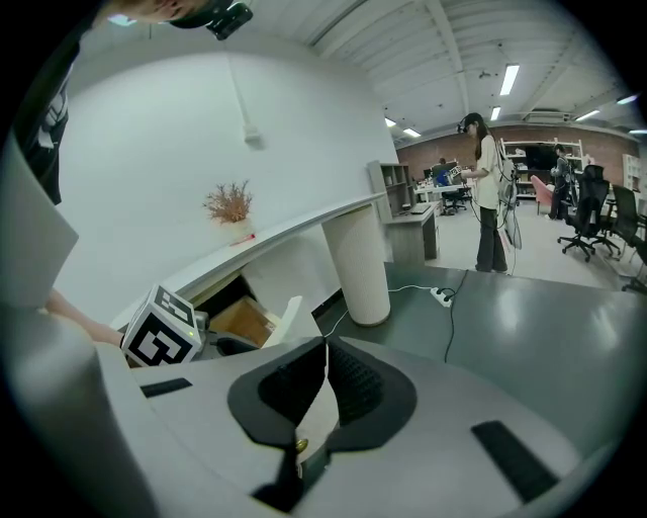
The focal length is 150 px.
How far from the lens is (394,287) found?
1223 millimetres

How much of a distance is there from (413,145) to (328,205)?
247.55 inches

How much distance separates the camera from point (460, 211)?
11.004 feet

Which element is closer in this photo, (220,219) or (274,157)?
(220,219)

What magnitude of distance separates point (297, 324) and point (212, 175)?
902 mm

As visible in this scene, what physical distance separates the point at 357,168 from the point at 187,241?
144.8cm

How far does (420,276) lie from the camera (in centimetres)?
123.6

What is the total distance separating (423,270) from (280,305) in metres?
1.265

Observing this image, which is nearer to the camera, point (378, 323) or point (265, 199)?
point (265, 199)

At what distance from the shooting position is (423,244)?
135.8 centimetres

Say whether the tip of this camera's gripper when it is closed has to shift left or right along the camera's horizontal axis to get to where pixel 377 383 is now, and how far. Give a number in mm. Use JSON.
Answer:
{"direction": "right", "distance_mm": 28}

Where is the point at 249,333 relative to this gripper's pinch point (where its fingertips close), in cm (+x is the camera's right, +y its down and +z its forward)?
(-22.2, 15.3, 27.8)

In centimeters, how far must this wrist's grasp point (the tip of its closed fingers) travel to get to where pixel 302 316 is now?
7.1

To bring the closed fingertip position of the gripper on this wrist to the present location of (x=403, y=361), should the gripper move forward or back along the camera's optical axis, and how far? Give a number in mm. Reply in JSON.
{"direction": "back", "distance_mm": 43}

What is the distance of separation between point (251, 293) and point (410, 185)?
2256 mm

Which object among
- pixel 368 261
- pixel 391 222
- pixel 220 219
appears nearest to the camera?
pixel 220 219

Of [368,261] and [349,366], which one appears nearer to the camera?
[349,366]

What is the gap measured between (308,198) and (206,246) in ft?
2.307

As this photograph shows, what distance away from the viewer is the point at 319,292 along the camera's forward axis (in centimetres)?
118.2

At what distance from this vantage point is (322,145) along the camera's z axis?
3.430ft

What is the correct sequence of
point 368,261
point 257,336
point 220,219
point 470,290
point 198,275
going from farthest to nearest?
point 470,290 → point 368,261 → point 220,219 → point 257,336 → point 198,275

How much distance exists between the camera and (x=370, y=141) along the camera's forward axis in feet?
4.717

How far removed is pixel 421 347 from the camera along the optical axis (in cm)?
68.4

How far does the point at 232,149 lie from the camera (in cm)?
65.8

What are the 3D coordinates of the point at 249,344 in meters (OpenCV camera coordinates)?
(-0.133, 0.138, 0.219)

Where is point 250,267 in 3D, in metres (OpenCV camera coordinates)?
(-0.455, 0.036, 0.821)

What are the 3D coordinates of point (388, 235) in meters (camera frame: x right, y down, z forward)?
(0.639, -0.281, 1.578)
